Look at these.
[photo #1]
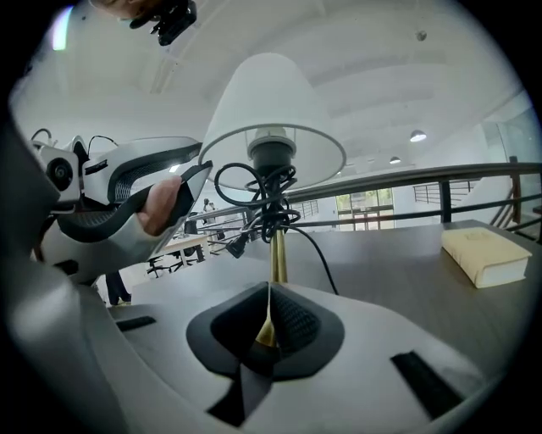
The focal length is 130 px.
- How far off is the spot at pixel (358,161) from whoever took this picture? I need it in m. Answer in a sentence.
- The depth is 5.28 m.
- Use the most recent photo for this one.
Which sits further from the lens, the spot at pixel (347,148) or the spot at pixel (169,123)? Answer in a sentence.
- I'd go with the spot at pixel (347,148).
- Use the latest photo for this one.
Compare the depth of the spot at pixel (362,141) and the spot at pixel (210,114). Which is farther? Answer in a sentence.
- It would be the spot at pixel (362,141).
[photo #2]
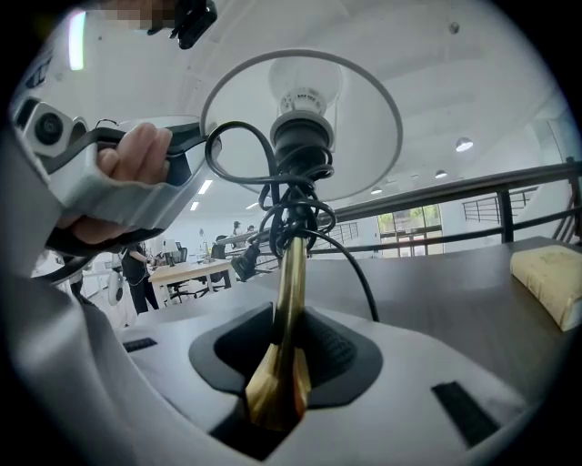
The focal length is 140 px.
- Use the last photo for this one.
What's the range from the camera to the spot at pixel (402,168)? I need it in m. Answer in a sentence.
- The camera is 4.40 m from the spot at pixel (402,168).
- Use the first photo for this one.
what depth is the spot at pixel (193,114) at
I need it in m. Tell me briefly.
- 2.05 m, roughly.
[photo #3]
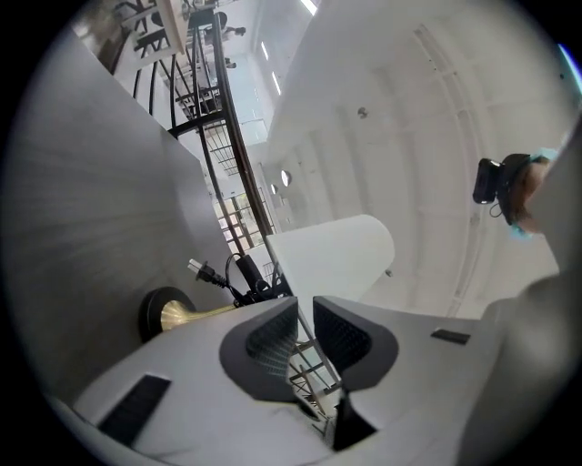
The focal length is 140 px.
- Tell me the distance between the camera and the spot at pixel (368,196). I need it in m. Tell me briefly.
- Approximately 3.29 m.
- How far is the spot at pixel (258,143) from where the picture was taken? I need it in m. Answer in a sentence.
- Its depth is about 5.13 m.
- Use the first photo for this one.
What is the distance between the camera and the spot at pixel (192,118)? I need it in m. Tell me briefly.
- Depth: 2.05 m.
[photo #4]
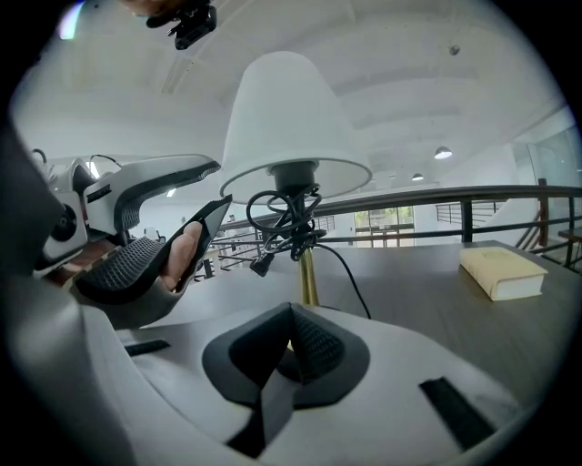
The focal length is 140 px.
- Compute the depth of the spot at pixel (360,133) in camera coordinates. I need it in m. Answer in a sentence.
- The spot at pixel (360,133) sits about 3.53 m away.
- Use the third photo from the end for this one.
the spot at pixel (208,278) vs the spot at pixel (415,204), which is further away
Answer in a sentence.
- The spot at pixel (208,278) is more distant.
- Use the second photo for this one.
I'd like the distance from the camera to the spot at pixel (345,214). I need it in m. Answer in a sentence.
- It's roughly 0.72 m from the lens.
